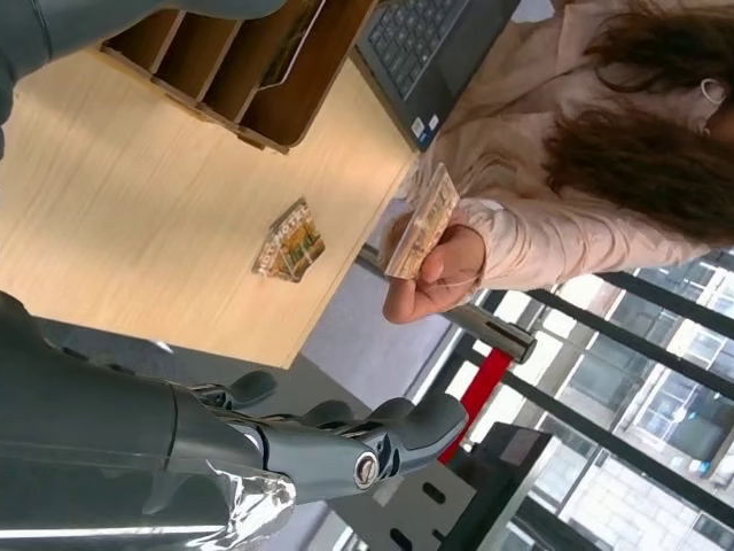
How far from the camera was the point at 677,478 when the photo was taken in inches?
104.94

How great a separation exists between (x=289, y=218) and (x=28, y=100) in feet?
0.886

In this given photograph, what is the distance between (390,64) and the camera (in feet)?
1.673

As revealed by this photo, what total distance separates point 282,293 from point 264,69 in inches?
13.16

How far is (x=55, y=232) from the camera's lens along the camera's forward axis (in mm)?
328

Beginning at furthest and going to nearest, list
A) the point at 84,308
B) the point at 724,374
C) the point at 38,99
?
the point at 724,374 → the point at 84,308 → the point at 38,99

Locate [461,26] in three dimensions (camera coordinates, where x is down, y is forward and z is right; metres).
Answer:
(-0.283, 0.574, 0.106)

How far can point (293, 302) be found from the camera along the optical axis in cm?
59.4

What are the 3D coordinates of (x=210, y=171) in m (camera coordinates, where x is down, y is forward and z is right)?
(-0.089, 0.413, -0.134)

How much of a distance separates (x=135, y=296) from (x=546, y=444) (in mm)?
703

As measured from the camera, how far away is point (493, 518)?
0.818m

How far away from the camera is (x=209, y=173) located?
413 mm

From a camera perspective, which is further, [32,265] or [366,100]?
[366,100]

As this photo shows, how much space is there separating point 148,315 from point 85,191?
13.6 centimetres

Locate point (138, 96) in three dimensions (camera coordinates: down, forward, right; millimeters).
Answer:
(-125, 334, -161)

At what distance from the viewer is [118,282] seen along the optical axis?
1.276 ft

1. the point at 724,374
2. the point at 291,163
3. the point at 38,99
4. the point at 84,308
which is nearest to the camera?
the point at 38,99

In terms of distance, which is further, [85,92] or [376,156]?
[376,156]

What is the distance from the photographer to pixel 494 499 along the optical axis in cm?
84.2

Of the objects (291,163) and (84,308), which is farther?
(291,163)

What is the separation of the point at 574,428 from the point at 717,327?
0.918 meters

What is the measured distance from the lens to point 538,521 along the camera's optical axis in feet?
9.210

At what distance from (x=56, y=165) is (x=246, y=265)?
8.51 inches
